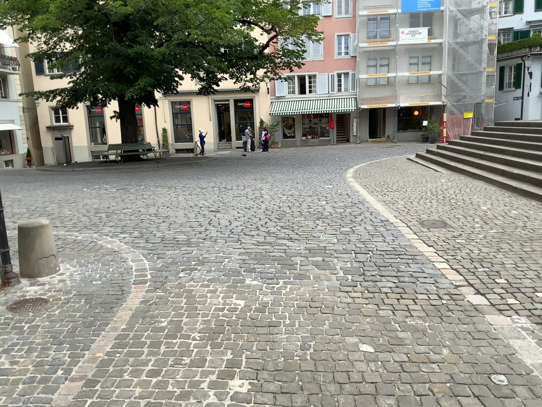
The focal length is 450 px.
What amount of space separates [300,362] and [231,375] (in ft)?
1.37

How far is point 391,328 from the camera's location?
305 cm

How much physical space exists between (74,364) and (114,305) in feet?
2.75

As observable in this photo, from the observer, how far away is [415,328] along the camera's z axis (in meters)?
3.04

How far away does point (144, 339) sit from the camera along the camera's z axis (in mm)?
2883

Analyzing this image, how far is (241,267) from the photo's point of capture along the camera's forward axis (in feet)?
14.1

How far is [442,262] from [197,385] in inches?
115

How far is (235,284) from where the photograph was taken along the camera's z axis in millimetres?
3846

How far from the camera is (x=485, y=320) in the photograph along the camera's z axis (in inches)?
124

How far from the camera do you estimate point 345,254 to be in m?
4.73

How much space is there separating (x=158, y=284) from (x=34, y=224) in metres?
1.21

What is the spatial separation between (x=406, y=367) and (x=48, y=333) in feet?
7.38

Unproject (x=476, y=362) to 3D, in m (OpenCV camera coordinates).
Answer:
(1.21, 0.92, 2.60)

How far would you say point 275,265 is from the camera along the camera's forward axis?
438 centimetres

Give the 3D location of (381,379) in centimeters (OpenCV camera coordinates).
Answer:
(62, 95, 243)

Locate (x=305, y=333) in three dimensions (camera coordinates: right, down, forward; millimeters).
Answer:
(255, 855, 2982)

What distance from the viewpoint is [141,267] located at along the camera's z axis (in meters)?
4.24
